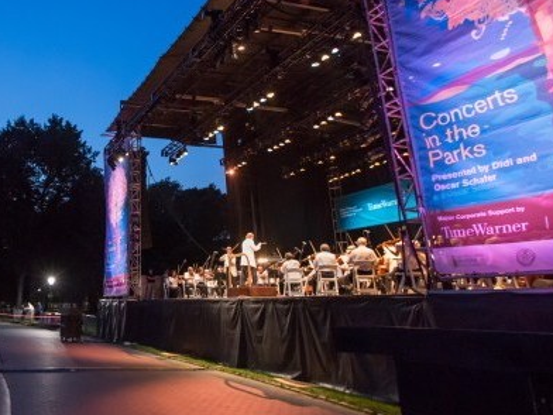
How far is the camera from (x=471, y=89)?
25.3ft

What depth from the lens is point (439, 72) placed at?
8149mm

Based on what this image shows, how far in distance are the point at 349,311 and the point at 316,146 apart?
16.9 meters

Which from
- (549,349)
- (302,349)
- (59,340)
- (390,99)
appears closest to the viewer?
(549,349)

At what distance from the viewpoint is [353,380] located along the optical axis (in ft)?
33.6

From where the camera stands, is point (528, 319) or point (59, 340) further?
point (59, 340)

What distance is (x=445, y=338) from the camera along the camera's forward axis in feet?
15.0

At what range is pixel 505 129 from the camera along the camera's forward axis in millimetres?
7340

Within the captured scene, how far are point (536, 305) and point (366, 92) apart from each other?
12.9m

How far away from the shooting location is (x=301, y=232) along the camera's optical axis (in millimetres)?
27854

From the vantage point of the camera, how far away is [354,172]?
2619 centimetres

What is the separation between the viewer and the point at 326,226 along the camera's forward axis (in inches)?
1090

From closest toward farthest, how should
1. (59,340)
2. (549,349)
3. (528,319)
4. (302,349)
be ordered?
(549,349), (528,319), (302,349), (59,340)

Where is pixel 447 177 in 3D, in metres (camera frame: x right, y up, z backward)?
(2.32, 0.42, -8.12)

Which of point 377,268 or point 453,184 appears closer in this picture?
point 453,184

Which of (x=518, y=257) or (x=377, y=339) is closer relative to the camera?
(x=377, y=339)

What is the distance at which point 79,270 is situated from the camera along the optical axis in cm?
4804

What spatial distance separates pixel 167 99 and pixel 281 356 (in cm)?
1062

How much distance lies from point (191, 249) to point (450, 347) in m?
45.0

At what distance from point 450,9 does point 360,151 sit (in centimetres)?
1722

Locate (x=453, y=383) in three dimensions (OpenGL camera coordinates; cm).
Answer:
(136, -134, -474)

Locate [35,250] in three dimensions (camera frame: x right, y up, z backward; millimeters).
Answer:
(-19071, -3360, -48035)

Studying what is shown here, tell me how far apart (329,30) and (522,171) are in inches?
368
